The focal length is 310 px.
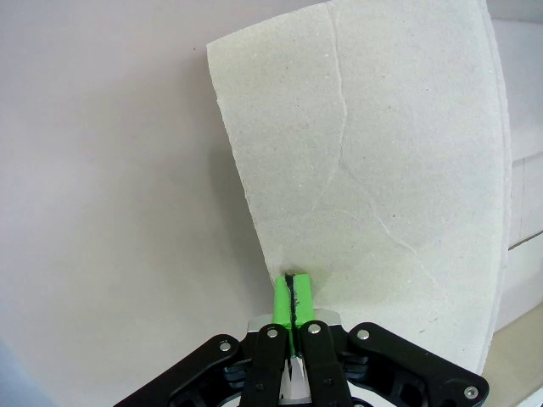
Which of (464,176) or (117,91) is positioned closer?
(464,176)

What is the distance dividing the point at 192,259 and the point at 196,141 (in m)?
0.086

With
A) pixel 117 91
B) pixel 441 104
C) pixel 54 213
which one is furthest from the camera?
pixel 54 213

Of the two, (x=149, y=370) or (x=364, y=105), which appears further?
(x=149, y=370)

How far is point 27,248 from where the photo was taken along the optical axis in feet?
0.686

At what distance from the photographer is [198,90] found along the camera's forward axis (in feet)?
0.598

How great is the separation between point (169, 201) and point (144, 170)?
2.7 cm

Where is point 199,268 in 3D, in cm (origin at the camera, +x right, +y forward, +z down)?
(-5.3, 22.2, 4.6)

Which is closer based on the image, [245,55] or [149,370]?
[245,55]

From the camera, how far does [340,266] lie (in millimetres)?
149

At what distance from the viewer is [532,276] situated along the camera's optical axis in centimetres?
25.7

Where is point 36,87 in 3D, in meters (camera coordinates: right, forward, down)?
(-0.175, 0.169, -0.090)

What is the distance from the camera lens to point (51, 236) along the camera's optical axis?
0.679 feet

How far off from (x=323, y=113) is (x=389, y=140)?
3.1cm

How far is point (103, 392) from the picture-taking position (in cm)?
26.9

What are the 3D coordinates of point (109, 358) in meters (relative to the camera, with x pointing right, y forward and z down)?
(-0.159, 0.250, 0.150)

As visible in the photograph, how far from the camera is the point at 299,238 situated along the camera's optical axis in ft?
0.488

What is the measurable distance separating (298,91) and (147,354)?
25.9 centimetres

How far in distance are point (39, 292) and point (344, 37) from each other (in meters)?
0.311

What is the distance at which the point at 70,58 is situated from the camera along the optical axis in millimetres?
166

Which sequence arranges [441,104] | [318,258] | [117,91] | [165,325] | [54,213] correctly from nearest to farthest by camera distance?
[441,104] → [318,258] → [117,91] → [54,213] → [165,325]

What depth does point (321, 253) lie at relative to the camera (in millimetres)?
149

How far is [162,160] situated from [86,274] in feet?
0.397
